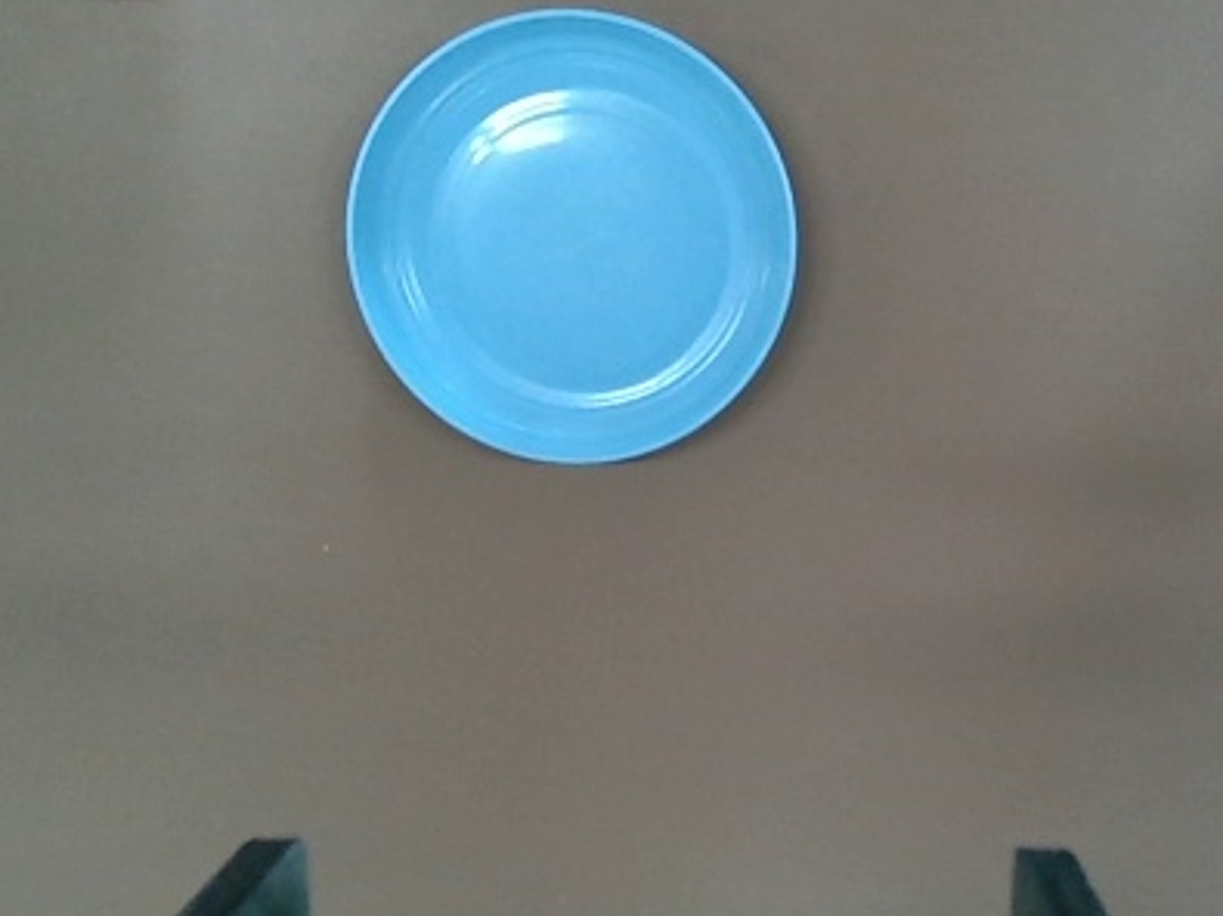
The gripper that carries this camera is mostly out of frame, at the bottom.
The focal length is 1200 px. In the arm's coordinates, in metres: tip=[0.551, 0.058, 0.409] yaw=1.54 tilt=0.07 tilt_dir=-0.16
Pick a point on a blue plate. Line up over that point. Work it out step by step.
Blue plate: at (574, 227)
Where the gripper would land: (726, 411)
Error right in the image ≈ -0.069 m
Error up in the image ≈ 0.087 m
Image right, in the arm's axes = (cos(yaw), sin(yaw)) = (cos(1.54), sin(1.54)) = (0.031, 1.000)
Image up, in the arm's axes = (-sin(yaw), cos(yaw)) = (-1.000, 0.031)
Move = error right × image right + error up × image up = -0.069 × (0.031, 1.000) + 0.087 × (-1.000, 0.031) = (-0.089, -0.066) m
New position = tip + move = (0.551, 0.058) + (-0.089, -0.066) = (0.462, -0.008) m
Distance to move = √((-0.089)² + (-0.066)²) = 0.111 m
Lined up to begin with (within 0.02 m)? 0.111 ≥ 0.02, so no
